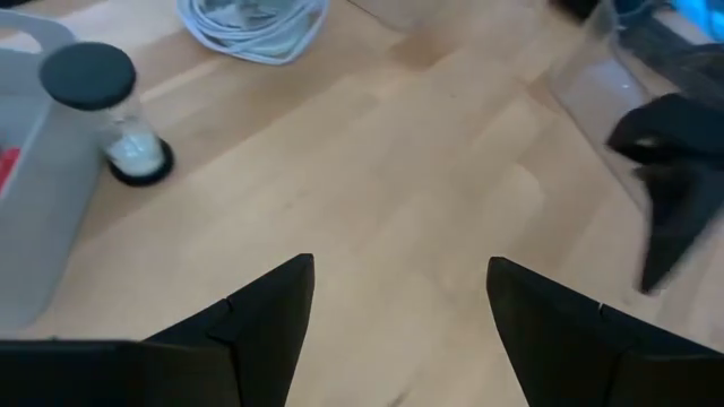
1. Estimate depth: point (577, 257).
343 mm.
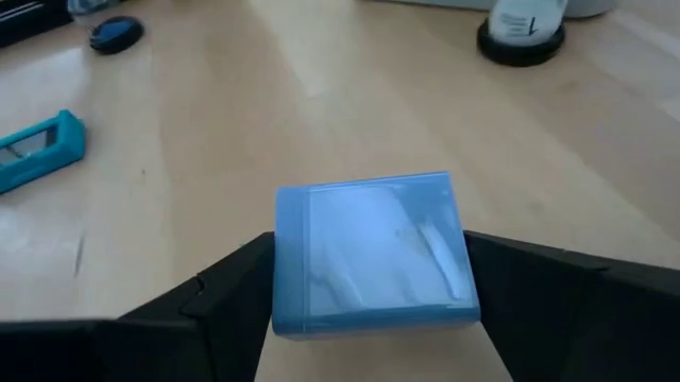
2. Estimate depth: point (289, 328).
91 mm.
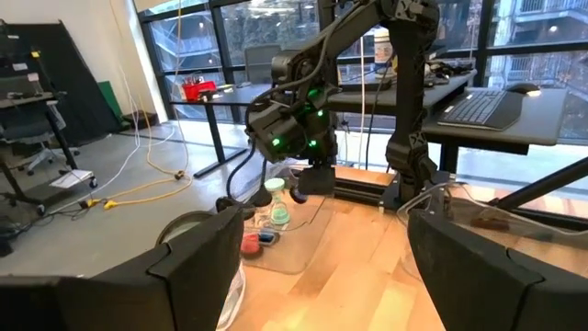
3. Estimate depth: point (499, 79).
2957 mm.
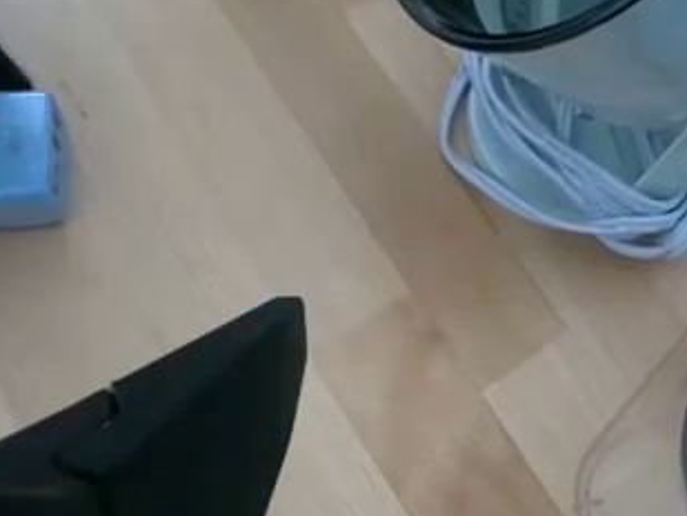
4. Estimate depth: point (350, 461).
268 mm.
